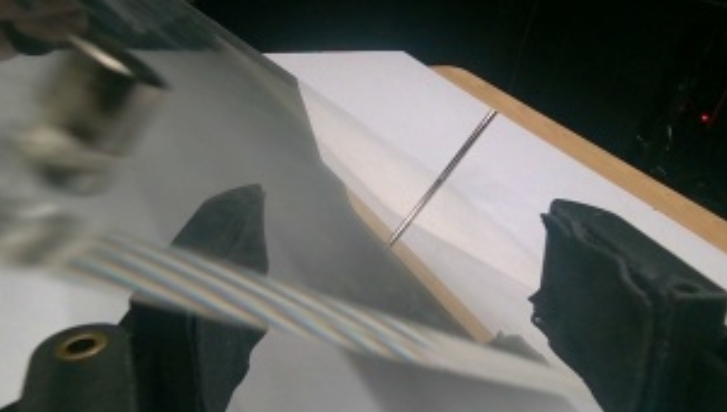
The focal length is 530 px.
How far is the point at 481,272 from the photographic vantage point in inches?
13.03

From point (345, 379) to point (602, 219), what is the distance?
7.15 inches

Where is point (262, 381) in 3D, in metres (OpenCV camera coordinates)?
(-0.046, 0.079, 0.237)

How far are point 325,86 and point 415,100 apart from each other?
0.096 metres

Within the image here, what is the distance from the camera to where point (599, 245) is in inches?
3.23

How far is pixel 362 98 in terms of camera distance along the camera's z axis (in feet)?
1.781

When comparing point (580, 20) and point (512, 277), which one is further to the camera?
point (580, 20)

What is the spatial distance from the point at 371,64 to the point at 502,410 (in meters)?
0.476

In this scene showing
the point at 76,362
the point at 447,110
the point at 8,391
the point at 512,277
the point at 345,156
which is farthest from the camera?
the point at 447,110

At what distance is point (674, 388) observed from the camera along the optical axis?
70 mm

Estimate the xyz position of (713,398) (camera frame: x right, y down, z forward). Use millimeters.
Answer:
(43, 24, 65)

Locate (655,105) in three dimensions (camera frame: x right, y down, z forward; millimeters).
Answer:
(939, -324, 1708)

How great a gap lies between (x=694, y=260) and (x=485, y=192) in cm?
15.4

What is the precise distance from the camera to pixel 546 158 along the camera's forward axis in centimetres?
49.3

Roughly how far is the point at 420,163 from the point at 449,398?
0.233 meters

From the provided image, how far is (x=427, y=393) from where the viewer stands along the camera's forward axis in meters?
0.246

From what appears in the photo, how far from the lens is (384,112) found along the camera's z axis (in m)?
0.520

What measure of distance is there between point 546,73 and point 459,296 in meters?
1.469

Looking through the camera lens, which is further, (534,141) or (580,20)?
(580,20)

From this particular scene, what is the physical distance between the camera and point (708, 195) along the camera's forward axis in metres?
1.880

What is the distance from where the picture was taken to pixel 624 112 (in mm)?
1586

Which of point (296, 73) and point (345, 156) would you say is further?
point (296, 73)

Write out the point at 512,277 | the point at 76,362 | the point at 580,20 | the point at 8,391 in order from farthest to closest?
1. the point at 580,20
2. the point at 512,277
3. the point at 8,391
4. the point at 76,362
